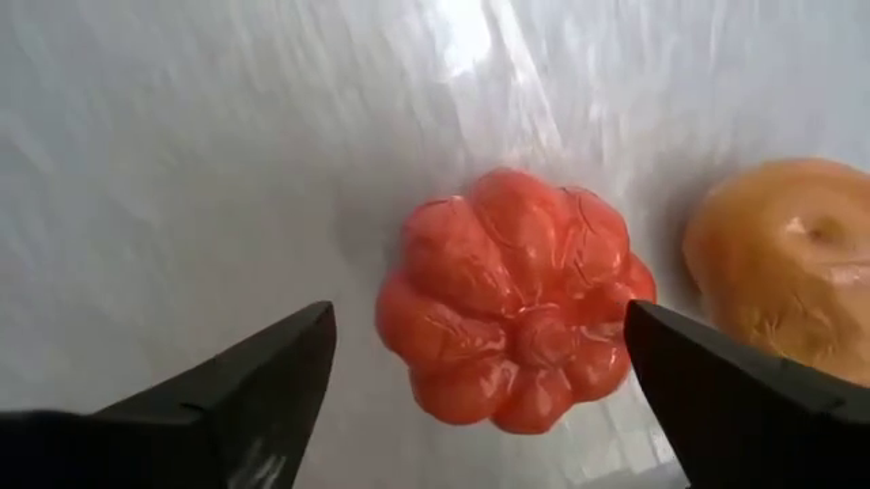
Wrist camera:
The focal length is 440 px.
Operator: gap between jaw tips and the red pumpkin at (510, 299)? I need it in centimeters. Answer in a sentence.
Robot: The red pumpkin at (510, 299) is located 1.3 cm from the end effector's fingertips.
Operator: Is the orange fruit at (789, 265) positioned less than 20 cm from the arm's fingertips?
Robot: Yes
